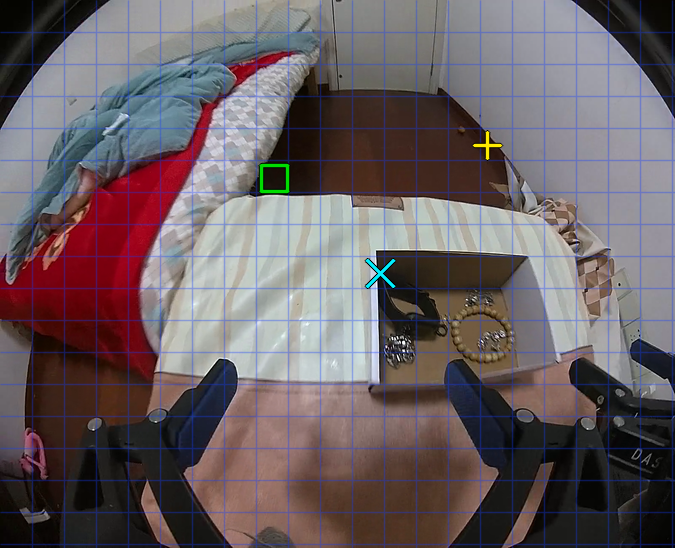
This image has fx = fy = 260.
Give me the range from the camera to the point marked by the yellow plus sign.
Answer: 47 inches
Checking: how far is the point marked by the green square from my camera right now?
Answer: 43 inches
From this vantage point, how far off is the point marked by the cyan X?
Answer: 10 inches
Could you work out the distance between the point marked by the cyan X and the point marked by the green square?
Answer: 40 inches
